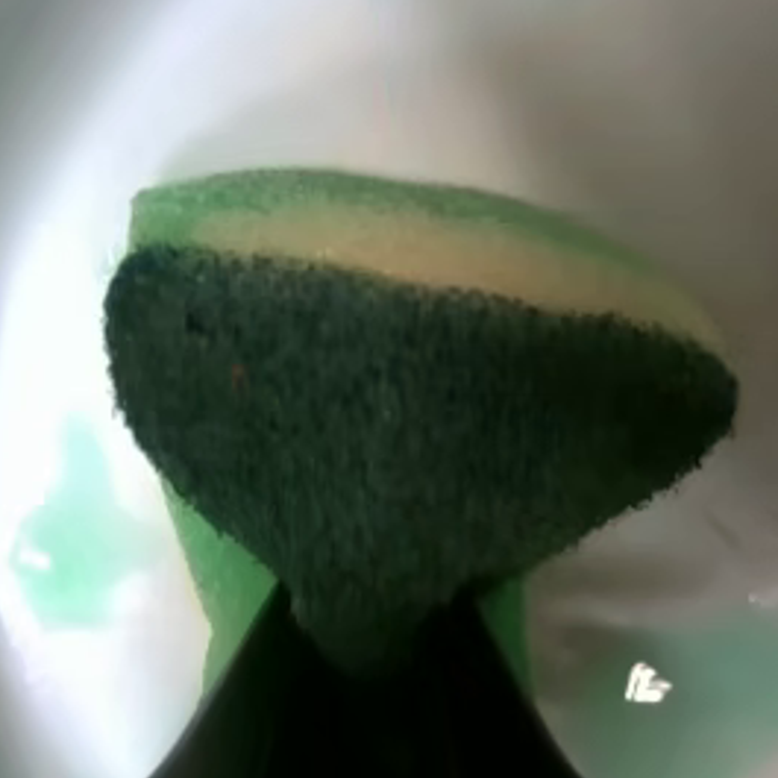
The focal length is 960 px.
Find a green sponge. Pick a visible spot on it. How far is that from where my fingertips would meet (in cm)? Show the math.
Where the fingertips would meet: at (363, 622), depth ≈ 9.5 cm
Green sponge: at (421, 383), depth ≈ 7.8 cm
Ahead = object depth − fingertip depth = 7.8 − 9.5 = -1.7 cm
Right of the fingertips ≈ 0.5 cm
Down from the fingertips ≈ -2.6 cm
Total distance = √(ahead² + right² + down²) = √((-1.7)² + 0.5² + (-2.6)²) = 3.1 cm
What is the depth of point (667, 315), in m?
0.091
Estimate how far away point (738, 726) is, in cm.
10.5
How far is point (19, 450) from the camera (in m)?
0.091
